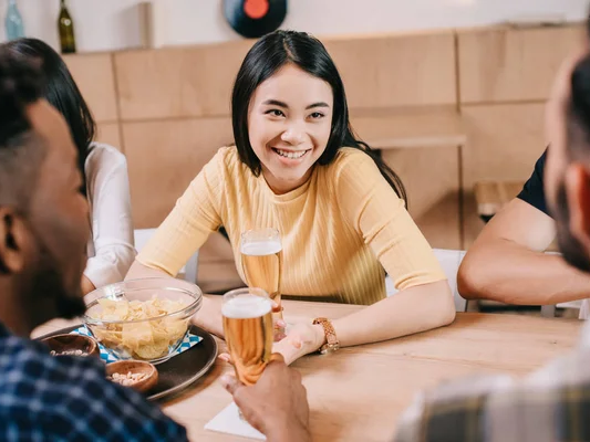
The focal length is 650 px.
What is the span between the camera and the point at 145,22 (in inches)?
140

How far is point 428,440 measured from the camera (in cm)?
55

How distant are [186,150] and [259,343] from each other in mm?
2661

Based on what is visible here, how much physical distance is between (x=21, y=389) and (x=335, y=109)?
53.5 inches

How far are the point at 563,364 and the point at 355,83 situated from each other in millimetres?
2901

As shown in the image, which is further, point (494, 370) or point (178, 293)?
point (178, 293)

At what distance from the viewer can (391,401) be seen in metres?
1.09

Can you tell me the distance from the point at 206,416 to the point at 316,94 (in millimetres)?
923

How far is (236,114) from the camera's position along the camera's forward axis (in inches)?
72.0

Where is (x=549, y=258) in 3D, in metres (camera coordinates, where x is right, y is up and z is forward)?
(0.61, -0.09, 1.56)

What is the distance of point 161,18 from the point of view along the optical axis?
3642 mm

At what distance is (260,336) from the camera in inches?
41.2

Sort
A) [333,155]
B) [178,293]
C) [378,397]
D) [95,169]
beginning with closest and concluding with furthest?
[378,397]
[178,293]
[333,155]
[95,169]

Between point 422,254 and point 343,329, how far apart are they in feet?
1.12

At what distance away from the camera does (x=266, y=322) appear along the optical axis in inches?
41.0

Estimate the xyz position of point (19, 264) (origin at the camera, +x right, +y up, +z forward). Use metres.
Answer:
(-0.30, -0.05, 0.71)

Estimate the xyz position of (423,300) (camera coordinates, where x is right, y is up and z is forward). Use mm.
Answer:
(280, -173, 1413)

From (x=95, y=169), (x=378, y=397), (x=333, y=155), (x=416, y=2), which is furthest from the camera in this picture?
(x=416, y=2)

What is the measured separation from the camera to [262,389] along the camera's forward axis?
1.04 metres

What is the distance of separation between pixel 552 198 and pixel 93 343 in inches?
36.6

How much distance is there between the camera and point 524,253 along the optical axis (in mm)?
1590

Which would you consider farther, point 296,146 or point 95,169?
point 95,169

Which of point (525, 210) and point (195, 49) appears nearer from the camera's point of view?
point (525, 210)
